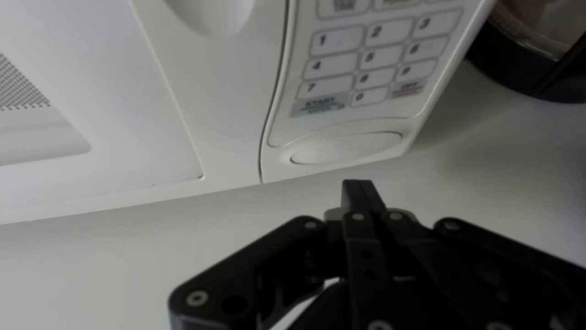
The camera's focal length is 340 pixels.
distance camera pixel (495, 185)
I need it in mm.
232mm

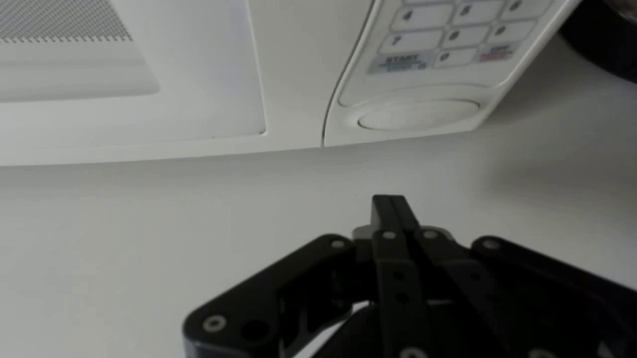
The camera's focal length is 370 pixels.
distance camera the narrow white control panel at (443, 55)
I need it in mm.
151mm

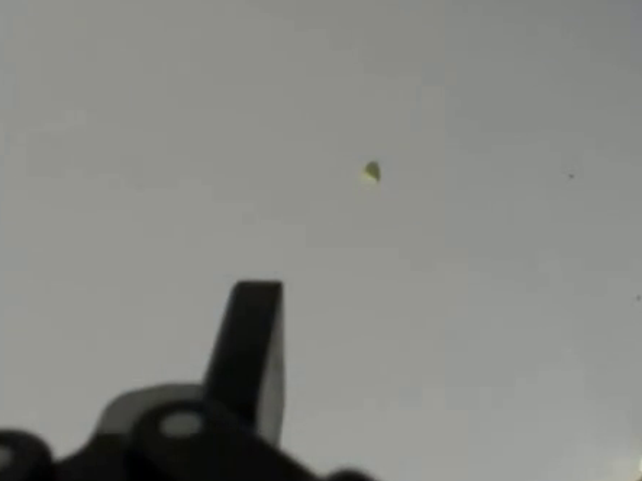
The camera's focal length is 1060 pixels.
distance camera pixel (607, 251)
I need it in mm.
301mm

